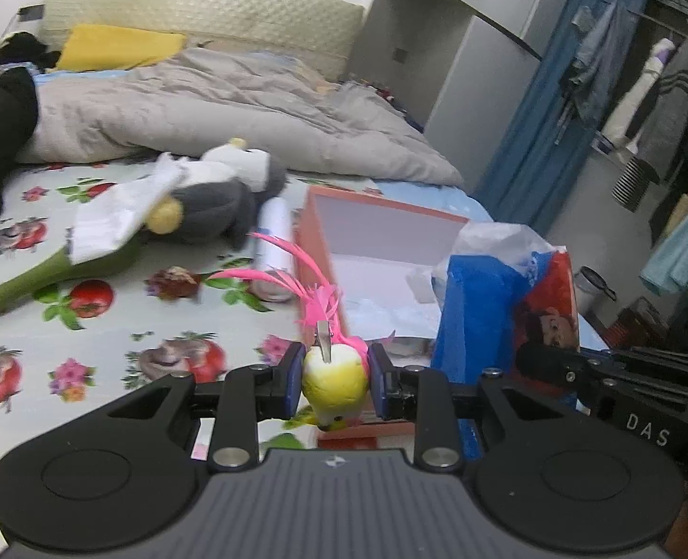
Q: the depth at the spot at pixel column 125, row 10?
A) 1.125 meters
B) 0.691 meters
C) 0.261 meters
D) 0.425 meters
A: A
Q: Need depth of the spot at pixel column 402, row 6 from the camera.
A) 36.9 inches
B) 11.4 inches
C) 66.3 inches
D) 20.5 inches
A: C
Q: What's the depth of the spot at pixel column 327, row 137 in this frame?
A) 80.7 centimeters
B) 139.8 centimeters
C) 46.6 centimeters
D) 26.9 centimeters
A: A
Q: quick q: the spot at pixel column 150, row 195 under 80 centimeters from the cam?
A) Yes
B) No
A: A
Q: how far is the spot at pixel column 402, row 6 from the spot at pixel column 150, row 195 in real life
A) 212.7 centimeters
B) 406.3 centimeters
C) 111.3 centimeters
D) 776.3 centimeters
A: A
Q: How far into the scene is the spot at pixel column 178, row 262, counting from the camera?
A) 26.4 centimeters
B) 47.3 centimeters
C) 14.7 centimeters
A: B
